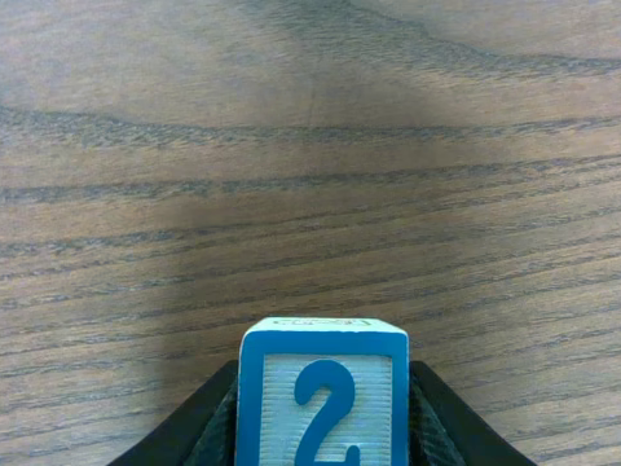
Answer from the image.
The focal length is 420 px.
From the viewpoint of this photo, the surface at (98,320) is 0.105 m away.
The camera depth at the surface at (197,244) is 0.108 m.
The camera depth at the surface at (406,131) is 0.113 m.
The surface at (443,153) has a depth from the camera of 0.112 m.
Seen from the camera, of the surface at (419,439) and the surface at (391,64) the further one is the surface at (391,64).
From the viewpoint of this photo, the surface at (466,55) is 0.116 m away.
The 3D distance between the surface at (466,55) and the surface at (98,320) comes to 0.120 m.
